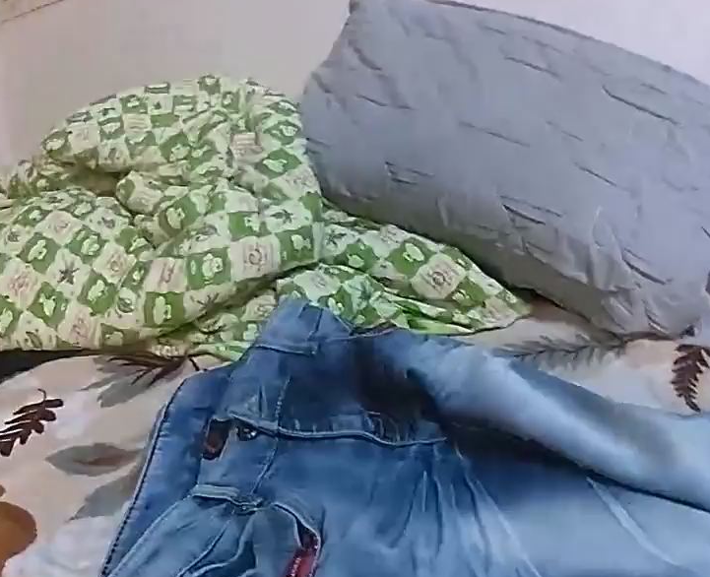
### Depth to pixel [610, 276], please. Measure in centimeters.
58.5 cm.

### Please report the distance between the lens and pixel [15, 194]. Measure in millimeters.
598 mm.

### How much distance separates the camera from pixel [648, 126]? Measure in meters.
0.646 m.

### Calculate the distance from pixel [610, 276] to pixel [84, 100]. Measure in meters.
0.672 m.

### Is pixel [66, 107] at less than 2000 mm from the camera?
Yes.

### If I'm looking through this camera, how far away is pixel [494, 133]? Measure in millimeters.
647 mm.

